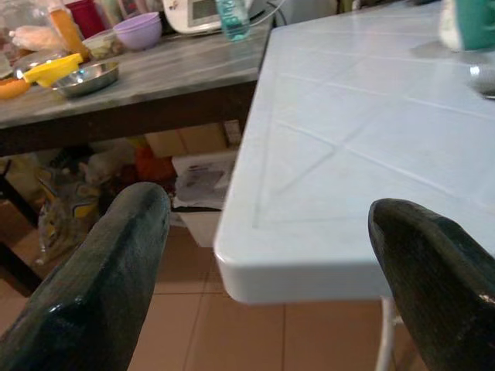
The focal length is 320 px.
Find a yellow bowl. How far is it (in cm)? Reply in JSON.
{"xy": [45, 73], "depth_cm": 73.3}
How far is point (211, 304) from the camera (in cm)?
100.4
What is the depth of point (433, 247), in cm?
7.1
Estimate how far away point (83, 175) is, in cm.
131.5
